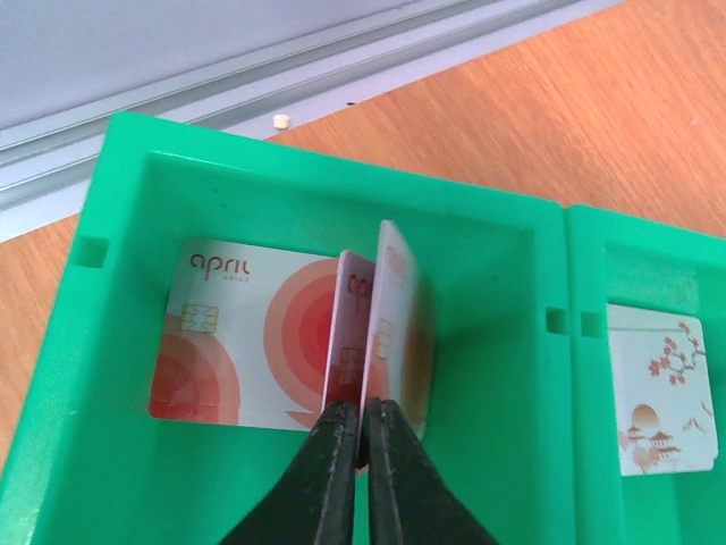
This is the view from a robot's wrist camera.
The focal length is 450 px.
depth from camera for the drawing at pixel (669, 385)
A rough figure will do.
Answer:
177 mm
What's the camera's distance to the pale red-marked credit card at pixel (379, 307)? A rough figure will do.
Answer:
97 mm
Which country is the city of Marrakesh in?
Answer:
Marrakesh is in Morocco.
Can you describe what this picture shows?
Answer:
A dark gripper is at some upright cards in a bin where another card lies flat, with a second bin holding a card beside it on a wooden-looking surface.
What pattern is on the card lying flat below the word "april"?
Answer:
It has reddish concentric circles on a pale background.
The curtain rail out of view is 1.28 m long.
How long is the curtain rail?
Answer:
The curtain rail is 1.28 m long.
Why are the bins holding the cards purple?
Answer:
The bins aren't purple; they are green.
